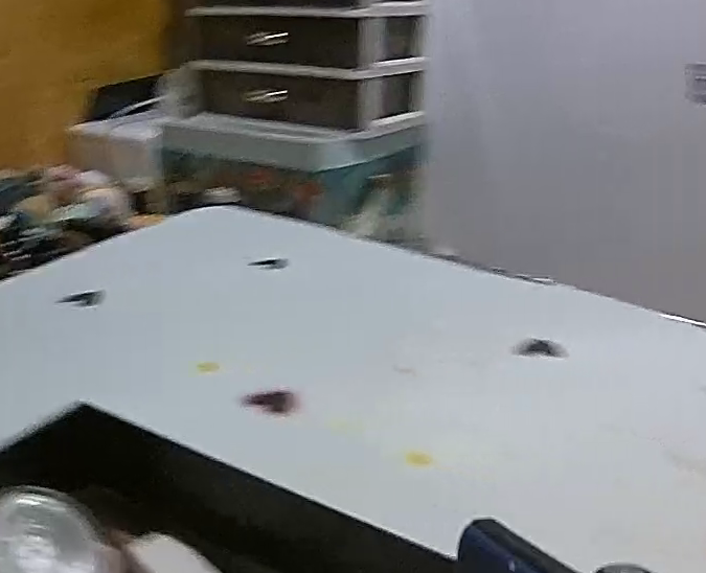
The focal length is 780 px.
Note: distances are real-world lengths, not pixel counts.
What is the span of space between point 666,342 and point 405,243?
2.466ft

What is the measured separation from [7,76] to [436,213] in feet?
2.506

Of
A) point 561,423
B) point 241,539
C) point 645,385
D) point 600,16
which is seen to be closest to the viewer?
point 241,539

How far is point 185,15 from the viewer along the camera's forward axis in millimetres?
1494

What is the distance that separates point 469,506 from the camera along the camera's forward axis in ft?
1.237

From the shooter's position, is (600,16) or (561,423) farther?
(600,16)

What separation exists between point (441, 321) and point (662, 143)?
2.291ft

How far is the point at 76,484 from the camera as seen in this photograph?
32.7cm

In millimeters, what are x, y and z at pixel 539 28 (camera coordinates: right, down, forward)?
(297, -395, 1136)

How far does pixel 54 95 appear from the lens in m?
1.270

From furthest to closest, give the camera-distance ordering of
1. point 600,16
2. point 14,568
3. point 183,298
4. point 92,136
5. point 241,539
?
point 92,136 > point 600,16 > point 183,298 > point 241,539 > point 14,568

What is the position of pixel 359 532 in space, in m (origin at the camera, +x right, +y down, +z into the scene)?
(0.004, 0.086, 0.263)

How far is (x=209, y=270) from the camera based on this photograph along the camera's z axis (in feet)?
2.141

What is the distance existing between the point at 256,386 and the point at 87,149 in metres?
0.955

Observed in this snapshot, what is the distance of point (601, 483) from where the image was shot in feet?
1.296

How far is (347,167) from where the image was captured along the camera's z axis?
112.7 cm

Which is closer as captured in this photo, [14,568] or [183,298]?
[14,568]

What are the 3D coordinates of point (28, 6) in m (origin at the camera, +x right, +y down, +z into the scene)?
(-0.534, -0.488, 1.184)

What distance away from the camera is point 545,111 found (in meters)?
1.177

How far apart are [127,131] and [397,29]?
18.72 inches

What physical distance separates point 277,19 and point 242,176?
0.807ft

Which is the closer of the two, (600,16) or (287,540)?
(287,540)

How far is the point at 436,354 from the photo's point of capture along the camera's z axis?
1.718ft
